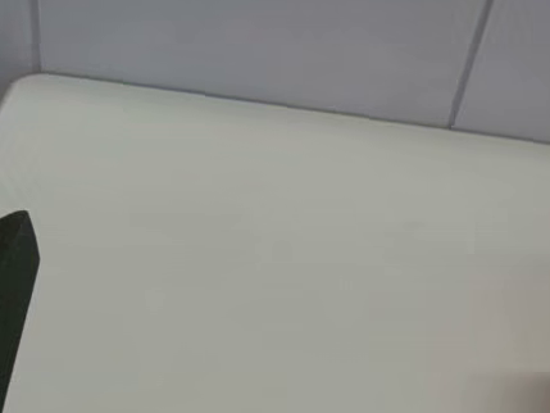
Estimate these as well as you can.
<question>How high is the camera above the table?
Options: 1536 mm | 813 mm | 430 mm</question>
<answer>430 mm</answer>
